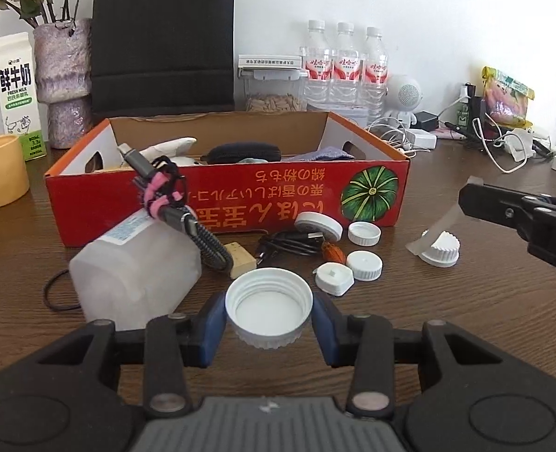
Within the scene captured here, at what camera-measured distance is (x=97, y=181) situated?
0.829 ft

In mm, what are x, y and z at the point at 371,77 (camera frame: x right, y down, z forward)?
(194, -301, 648)

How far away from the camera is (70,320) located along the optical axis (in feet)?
0.673

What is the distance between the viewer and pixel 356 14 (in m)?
0.625

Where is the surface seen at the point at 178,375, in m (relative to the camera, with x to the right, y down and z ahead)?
(-0.022, 0.033, 0.069)

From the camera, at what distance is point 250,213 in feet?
0.981

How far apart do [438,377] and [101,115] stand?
2.082ft

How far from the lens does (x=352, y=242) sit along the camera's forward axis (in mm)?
312

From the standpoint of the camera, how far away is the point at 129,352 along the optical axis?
92 millimetres

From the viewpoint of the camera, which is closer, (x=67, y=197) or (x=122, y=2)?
(x=67, y=197)

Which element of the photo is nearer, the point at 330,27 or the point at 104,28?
the point at 104,28

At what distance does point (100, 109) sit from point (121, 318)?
0.505 metres

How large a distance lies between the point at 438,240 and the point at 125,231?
0.252m

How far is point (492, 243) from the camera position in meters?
0.321

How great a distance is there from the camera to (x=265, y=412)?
2.27 inches

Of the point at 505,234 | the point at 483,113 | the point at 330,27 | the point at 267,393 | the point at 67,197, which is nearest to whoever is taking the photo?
the point at 267,393

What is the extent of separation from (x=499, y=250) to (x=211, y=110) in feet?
1.606

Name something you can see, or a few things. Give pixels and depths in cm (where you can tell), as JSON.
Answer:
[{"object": "brown table", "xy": [478, 306], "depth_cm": 23.5}, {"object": "cork", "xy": [242, 260]}, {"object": "thin translucent strip", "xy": [442, 225]}, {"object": "frosted plastic bottle", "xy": [132, 272], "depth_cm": 16.5}, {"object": "large white screw cap", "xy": [269, 309], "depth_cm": 13.2}, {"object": "black cable", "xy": [291, 246]}]
